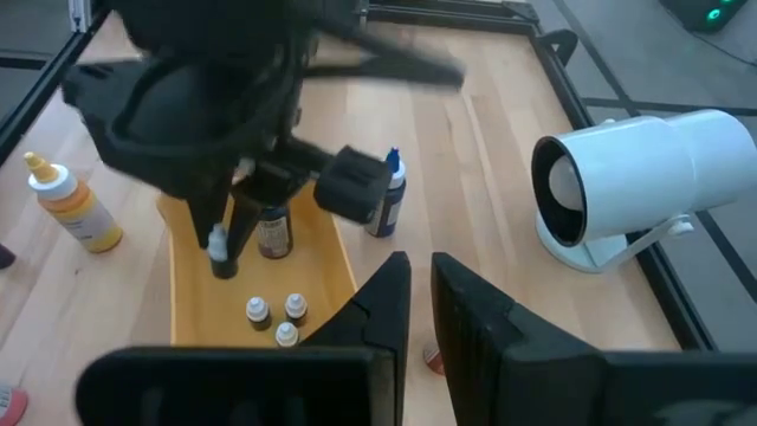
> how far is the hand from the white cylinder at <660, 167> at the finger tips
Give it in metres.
About 0.310 m.
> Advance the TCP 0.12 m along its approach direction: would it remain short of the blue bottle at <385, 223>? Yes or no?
Yes.
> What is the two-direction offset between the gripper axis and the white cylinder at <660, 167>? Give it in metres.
Right by 0.224 m / down by 0.021 m.
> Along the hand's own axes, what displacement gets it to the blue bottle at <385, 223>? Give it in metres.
Left by 0.003 m / down by 0.095 m / forward by 0.273 m.
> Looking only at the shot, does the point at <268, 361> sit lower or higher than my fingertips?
Lower.
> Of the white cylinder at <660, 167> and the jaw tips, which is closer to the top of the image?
The white cylinder at <660, 167>.
